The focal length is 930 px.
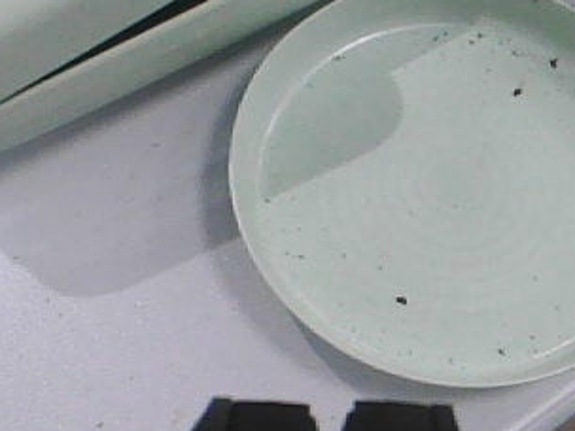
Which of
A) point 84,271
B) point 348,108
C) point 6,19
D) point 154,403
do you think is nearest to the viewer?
point 6,19

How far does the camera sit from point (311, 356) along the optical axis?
357 millimetres

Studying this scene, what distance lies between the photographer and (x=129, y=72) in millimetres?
359

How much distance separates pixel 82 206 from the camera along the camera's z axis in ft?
1.262

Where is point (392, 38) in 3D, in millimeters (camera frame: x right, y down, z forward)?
(47, -78, 413)

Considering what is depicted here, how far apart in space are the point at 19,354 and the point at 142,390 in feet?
0.162

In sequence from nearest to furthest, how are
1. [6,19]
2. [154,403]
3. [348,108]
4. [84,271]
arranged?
[6,19] → [154,403] → [84,271] → [348,108]

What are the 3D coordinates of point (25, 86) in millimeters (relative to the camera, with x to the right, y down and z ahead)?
(-90, -44, 329)

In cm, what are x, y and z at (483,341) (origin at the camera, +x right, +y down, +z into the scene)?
(7.6, 4.9, 35.3)

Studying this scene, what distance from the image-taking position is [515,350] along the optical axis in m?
0.351

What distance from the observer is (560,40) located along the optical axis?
40.7cm

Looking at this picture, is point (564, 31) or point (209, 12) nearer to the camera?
point (209, 12)

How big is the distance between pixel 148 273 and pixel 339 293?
0.252 feet

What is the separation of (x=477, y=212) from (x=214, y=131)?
0.382ft

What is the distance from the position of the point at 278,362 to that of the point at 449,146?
117 millimetres

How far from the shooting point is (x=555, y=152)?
0.389 meters

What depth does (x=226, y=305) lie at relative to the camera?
366 millimetres

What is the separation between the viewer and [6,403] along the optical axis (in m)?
0.351

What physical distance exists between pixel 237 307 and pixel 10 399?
0.091 meters

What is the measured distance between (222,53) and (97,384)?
6.12 inches

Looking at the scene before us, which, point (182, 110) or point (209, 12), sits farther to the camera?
point (182, 110)

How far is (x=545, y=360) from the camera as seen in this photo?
348 mm
